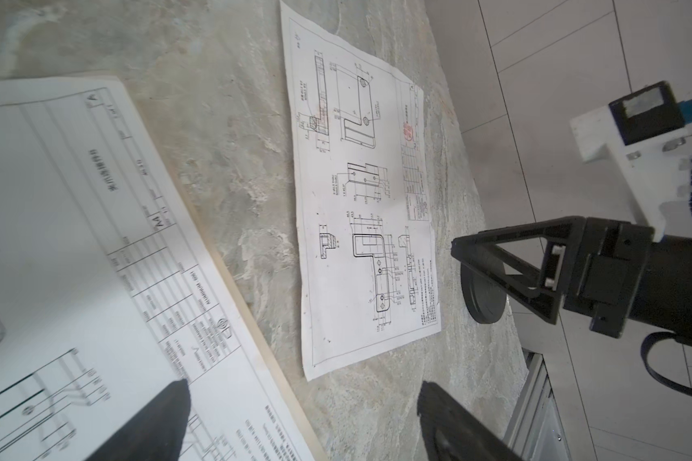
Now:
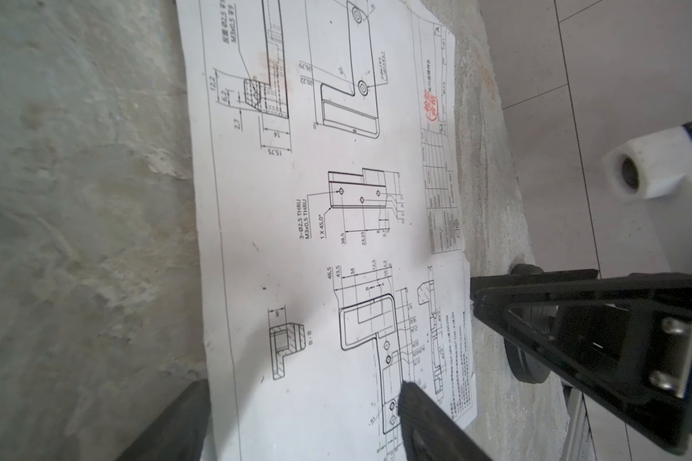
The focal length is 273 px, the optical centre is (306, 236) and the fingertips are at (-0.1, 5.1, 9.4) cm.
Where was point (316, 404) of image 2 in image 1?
[341, 278]
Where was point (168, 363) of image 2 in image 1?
[271, 229]
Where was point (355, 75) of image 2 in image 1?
[362, 114]
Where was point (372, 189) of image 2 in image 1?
[371, 175]
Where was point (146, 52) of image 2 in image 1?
[264, 97]
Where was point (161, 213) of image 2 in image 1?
[269, 165]
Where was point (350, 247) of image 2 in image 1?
[358, 203]
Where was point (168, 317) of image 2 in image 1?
[271, 210]
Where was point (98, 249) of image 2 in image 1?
[248, 176]
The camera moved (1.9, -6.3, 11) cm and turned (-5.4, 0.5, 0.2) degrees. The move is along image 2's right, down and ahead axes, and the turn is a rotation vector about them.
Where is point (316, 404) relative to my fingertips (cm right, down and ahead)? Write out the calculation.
Match in image 1: (341, 278)
Lens distortion: small
With the camera's turn undone = (341, 278) rotated by (5.4, -0.5, -0.2) degrees = (338, 252)
Disparity in y = 252 - 404 = -152 px
Pixels from centre = 252 - 236 = 16 px
Depth = (focal length * move down - pixels from centre * move ahead) / disparity = (273 * (-6.3) - 16 * 11) / (-152) = (-1719.9 - 176) / (-152) = -1895.9 / (-152) = 12.5 cm
Right of the camera ~ 0.5 cm
Down from the camera ~ 7.2 cm
From the fingertips = (right, down, depth) - fingertips = (0.5, 7.2, 12.5) - (-0.1, 5.1, 9.4) = (0.6, 2.1, 3.1) cm
Between the fingers? no
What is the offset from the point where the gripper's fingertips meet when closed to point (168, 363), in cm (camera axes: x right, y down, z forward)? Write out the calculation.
Match in image 1: (271, 229)
Lens distortion: small
With the camera's turn undone = (271, 229) rotated by (5.4, -0.5, -0.2) degrees = (268, 203)
Disparity in y = 203 - 363 = -160 px
Pixels from centre = 203 - 236 = -33 px
Depth = (focal length * move down - pixels from centre * move ahead) / disparity = (273 * (-6.3) - (-33) * 11) / (-160) = (-1719.9 - (-363)) / (-160) = -1356.9 / (-160) = 8.5 cm
Right of the camera ~ -4.3 cm
Down from the camera ~ 3.7 cm
From the fingertips = (right, down, depth) - fingertips = (-4.3, 3.7, 8.5) - (-0.1, 5.1, 9.4) = (-4.2, -1.4, -0.9) cm
Between the fingers? maybe
